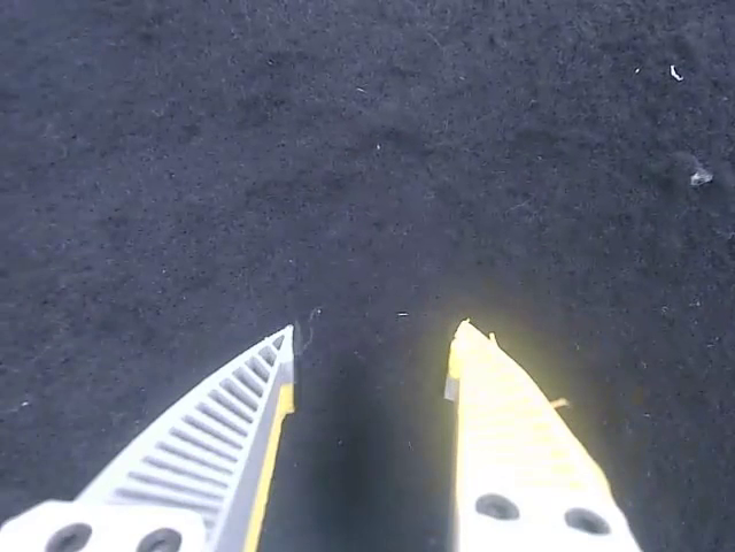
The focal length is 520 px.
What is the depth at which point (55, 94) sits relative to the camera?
6.27 inches

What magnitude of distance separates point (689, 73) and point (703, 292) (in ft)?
0.265

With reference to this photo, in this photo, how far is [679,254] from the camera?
181mm

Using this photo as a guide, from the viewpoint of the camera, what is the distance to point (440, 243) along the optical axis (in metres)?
0.170

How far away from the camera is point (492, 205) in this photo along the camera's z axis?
0.174 m

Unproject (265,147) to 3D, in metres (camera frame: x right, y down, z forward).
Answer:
(-0.028, -0.038, 0.166)

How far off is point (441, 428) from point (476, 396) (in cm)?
6.4

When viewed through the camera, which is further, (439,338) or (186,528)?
(439,338)

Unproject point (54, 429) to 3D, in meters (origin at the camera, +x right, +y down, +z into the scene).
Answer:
(-0.084, 0.045, 0.147)

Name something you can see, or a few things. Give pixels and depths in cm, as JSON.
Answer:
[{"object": "black counter", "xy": [343, 138], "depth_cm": 17.0}]

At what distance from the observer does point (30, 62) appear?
15.9cm

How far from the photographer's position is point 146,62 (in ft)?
0.539

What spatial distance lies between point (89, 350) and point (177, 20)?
10.6 centimetres

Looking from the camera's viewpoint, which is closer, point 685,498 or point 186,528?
point 186,528

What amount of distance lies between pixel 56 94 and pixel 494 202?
0.141 m

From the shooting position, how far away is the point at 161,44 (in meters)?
0.166

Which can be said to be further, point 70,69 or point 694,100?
point 694,100

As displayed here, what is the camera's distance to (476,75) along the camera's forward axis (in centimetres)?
17.9
